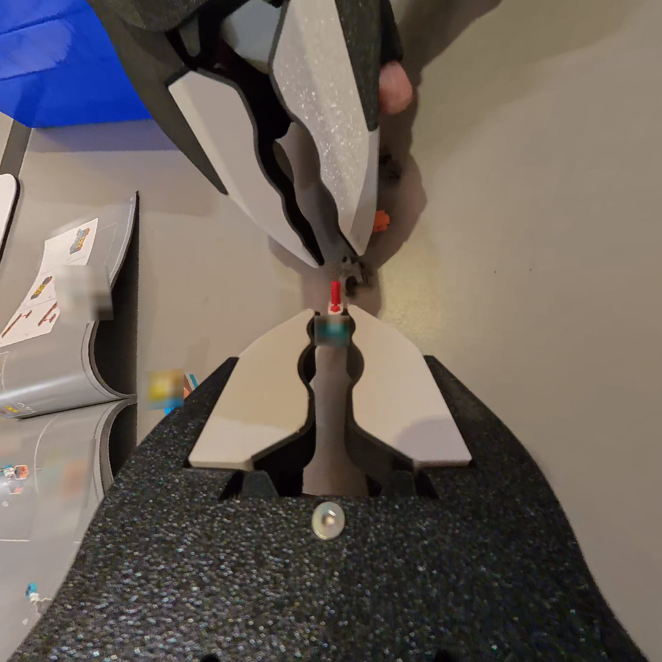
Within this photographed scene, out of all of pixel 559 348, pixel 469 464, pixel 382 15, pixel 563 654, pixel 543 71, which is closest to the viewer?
pixel 563 654

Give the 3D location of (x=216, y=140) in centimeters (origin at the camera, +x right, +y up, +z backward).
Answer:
(-4.7, 7.9, -11.4)

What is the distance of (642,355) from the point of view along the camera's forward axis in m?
0.116

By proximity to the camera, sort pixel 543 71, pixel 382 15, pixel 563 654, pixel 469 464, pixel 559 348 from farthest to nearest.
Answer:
pixel 543 71, pixel 559 348, pixel 382 15, pixel 469 464, pixel 563 654

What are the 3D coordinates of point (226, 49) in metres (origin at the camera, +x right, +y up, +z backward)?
(-0.042, 0.113, -0.112)

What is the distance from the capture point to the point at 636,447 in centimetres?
11.2

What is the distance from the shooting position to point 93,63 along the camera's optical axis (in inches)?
7.77

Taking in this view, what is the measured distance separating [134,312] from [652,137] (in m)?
0.324

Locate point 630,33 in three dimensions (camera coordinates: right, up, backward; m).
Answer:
(0.148, 0.147, -0.137)

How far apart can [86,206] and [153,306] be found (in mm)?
145

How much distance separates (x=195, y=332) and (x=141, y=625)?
17.6cm

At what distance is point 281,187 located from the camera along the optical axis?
0.408 feet

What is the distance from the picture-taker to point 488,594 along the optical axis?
0.136 feet

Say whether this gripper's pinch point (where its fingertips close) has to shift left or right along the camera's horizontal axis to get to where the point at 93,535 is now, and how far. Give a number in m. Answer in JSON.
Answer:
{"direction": "left", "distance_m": 0.043}

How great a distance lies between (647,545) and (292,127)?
0.287m

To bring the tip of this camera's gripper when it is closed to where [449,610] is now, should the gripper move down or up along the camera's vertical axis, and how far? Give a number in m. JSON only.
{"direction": "down", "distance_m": 0.050}

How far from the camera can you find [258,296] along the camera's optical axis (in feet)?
0.602

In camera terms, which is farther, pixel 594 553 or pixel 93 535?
pixel 594 553

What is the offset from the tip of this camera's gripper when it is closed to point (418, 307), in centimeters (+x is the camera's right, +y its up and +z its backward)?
(4.8, 0.4, -0.5)

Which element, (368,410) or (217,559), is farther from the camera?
(368,410)

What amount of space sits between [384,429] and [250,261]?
156 millimetres

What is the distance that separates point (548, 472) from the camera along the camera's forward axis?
0.120m

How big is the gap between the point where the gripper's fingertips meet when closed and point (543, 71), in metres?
0.172

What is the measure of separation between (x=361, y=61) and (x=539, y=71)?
0.127 metres

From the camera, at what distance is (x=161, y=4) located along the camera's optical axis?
87mm

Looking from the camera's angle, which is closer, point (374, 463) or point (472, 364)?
point (374, 463)

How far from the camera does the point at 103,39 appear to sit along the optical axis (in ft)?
0.571
